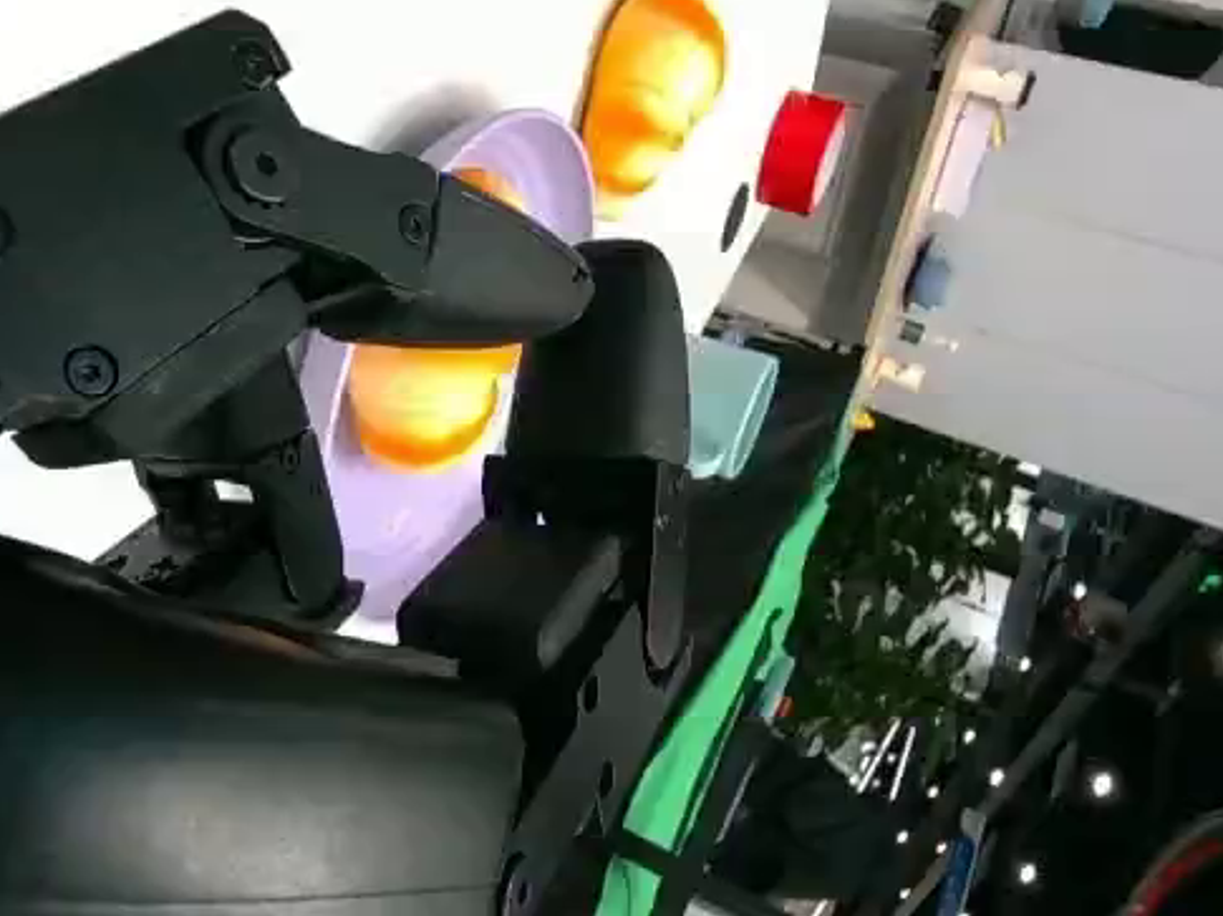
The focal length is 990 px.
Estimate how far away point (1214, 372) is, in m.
2.21
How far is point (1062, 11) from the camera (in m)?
2.29
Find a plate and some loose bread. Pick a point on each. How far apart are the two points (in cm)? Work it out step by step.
Plate: at (518, 152), depth ≈ 36.1 cm
Loose bread: at (646, 64), depth ≈ 41.9 cm
Gap in the image plane ≈ 7.8 cm
Depth gap = 41.9 - 36.1 = 5.8 cm
Distance = √(gap in the image plane² + depth gap²) = √(7.8² + 5.8²) = 9.7 cm
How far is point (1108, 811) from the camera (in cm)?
474.9
